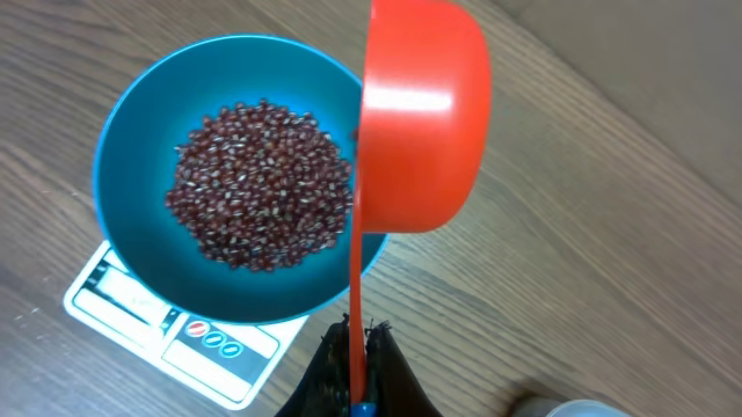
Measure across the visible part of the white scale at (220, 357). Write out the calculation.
Actual span: about 15.1 cm
Edge pixels: (91, 259), (274, 367)
Apparent span = sqrt((274 - 91)^2 + (367 - 259)^2) = 212 px
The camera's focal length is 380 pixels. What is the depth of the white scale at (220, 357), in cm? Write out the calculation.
Distance = focal length * actual span / apparent span = 380 * 15.1 / 212 = 27.1 cm
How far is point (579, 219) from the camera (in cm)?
35.9
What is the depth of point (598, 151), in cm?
37.2
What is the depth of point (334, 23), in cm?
33.8
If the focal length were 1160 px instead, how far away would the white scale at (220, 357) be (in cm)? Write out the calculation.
Distance = focal length * actual span / apparent span = 1160 * 15.1 / 212 = 82.6 cm
